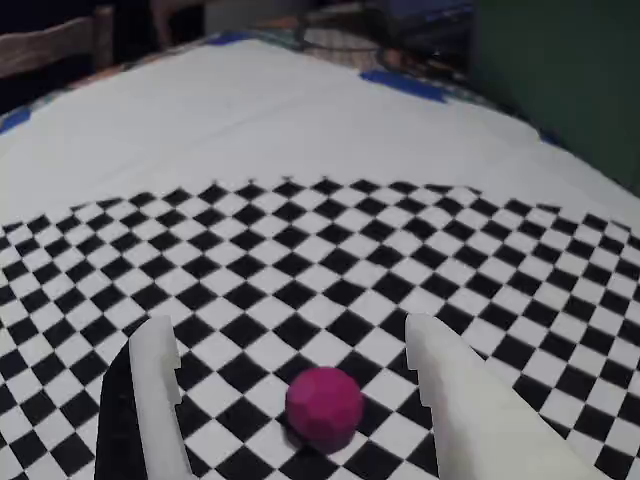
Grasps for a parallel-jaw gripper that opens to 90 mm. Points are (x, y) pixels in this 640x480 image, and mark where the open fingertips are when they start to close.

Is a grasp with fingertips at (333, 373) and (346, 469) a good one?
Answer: Yes

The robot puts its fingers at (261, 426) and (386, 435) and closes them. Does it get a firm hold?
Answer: Yes

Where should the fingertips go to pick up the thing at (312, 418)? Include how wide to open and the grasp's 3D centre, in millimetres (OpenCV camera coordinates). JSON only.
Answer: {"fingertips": [[263, 418], [385, 421]], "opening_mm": 54, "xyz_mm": [-15, 81, 230]}

